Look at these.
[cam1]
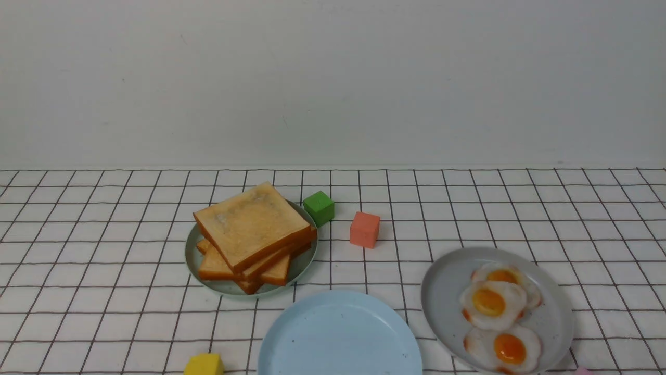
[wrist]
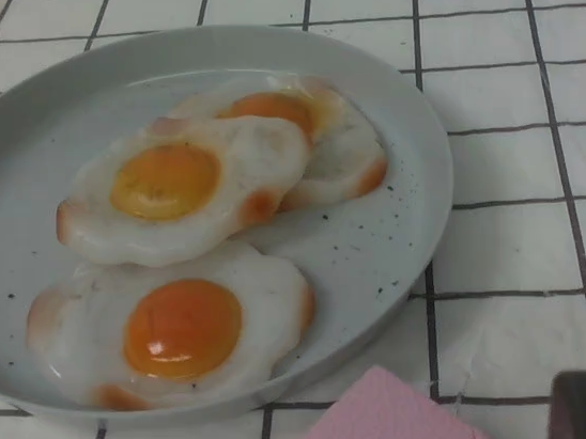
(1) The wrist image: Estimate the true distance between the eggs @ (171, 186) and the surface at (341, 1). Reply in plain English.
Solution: Straight line: 0.150 m.
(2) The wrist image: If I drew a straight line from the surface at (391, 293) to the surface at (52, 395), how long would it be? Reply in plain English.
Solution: Roughly 0.106 m.
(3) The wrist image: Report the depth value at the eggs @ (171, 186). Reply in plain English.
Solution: That's 0.326 m.
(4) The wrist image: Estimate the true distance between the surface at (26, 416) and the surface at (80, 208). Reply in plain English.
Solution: The distance is about 0.072 m.
